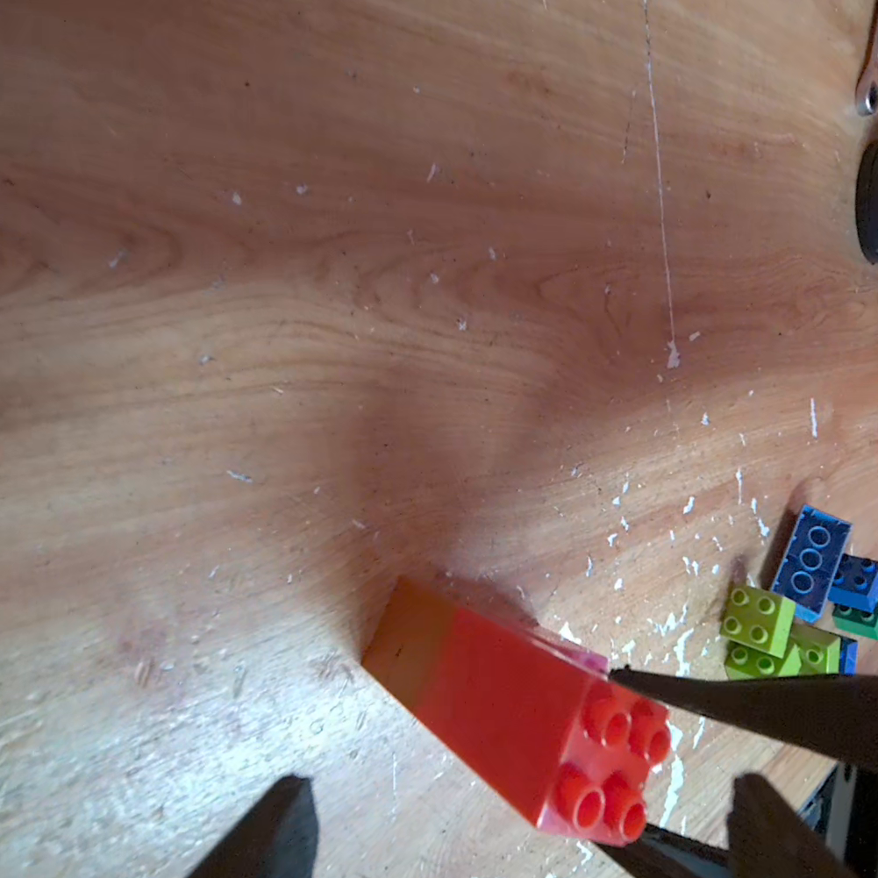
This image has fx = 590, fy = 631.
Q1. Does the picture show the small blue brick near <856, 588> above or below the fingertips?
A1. above

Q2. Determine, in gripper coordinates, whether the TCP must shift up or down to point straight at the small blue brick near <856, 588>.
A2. down

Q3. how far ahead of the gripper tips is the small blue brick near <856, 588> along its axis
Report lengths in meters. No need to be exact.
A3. 0.22 metres

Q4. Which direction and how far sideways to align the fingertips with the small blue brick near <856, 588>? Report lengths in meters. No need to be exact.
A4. right by 0.20 metres

